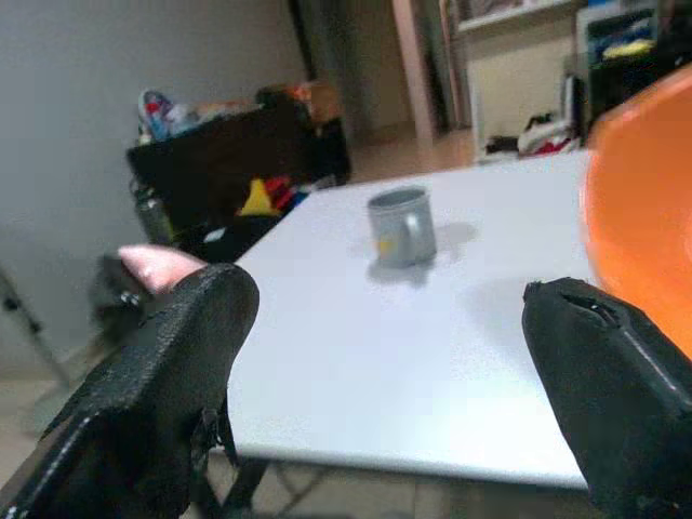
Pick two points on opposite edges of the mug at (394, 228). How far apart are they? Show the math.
Real span ~ 7.4 cm
Edges: (373, 234), (432, 220)
Span in the image = sqrt((432 - 373)**2 + (234 - 220)**2) = 61 px
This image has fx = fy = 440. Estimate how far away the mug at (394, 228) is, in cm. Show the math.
Distance = focal length * real span / span in the image = 440 * 7.4 / 61 = 53.4 cm
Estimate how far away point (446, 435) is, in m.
0.310
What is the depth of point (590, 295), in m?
0.081
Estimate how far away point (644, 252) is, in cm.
23.9
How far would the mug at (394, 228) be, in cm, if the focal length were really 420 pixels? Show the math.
Distance = focal length * real span / span in the image = 420 * 7.4 / 61 = 51.0 cm
